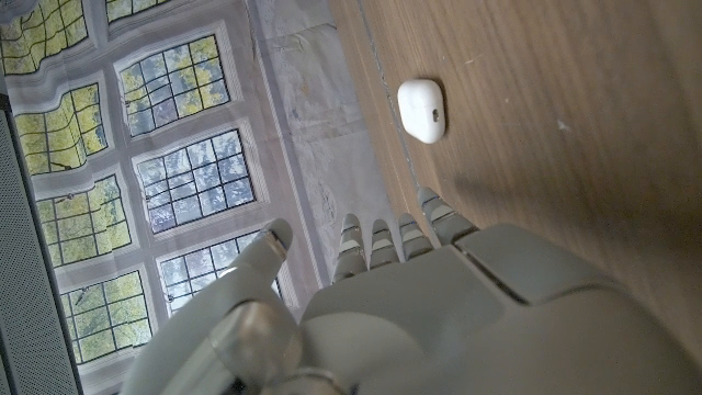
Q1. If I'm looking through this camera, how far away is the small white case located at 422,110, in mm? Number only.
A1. 186

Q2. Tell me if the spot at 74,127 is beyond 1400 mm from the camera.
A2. No

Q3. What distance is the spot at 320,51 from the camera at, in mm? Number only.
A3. 596

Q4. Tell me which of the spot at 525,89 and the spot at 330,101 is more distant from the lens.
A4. spot at 330,101

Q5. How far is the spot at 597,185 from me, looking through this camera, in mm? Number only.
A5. 91

